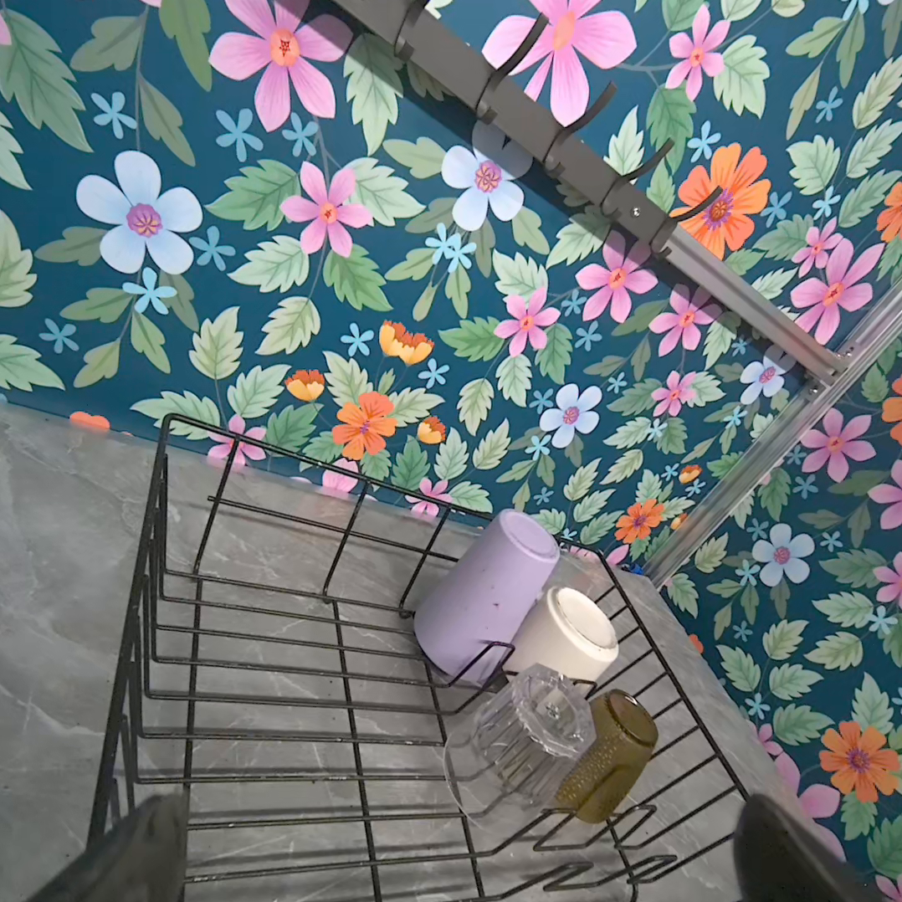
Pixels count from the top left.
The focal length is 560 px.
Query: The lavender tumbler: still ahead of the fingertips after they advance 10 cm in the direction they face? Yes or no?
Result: Yes
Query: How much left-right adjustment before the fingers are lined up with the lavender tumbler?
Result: Approximately 1.5 cm to the right.
